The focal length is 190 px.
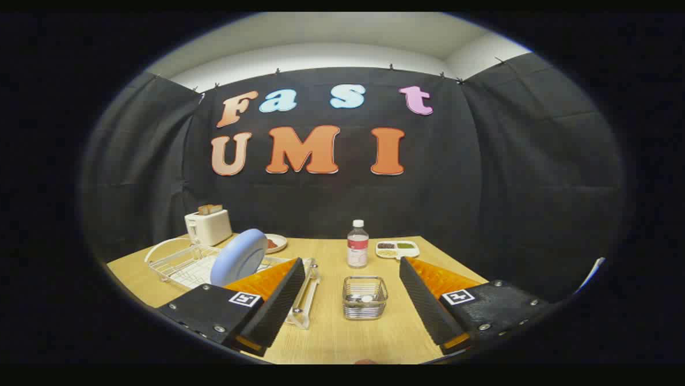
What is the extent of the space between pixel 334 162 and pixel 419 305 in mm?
783

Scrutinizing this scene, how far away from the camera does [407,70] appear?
804 mm

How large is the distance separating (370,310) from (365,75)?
3.618ft

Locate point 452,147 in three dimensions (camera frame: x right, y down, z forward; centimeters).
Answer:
(53.4, -25.8, 78.2)

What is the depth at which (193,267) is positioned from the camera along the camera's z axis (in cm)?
38.6

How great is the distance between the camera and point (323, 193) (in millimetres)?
838

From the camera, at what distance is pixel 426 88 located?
2.629ft

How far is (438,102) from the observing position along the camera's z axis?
799 millimetres

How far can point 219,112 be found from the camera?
855mm

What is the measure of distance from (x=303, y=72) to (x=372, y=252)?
3.544 ft

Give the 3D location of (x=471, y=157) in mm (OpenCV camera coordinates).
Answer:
(637, -205, 761)

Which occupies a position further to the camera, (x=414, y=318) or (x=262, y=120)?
(x=262, y=120)

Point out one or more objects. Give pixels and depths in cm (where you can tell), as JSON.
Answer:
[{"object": "white toaster", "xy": [207, 224], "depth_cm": 57.2}, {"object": "divided tray", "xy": [398, 249], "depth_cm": 61.7}, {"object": "small dish", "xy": [276, 239], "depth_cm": 72.5}, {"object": "pale blue plate", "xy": [238, 257]}, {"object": "small wire basket", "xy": [365, 297]}, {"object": "clear bottle", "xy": [357, 245]}]

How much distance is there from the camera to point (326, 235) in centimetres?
84.3

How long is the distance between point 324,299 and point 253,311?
13.74 inches

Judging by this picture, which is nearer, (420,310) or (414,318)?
(420,310)

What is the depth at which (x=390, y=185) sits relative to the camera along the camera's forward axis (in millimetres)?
825
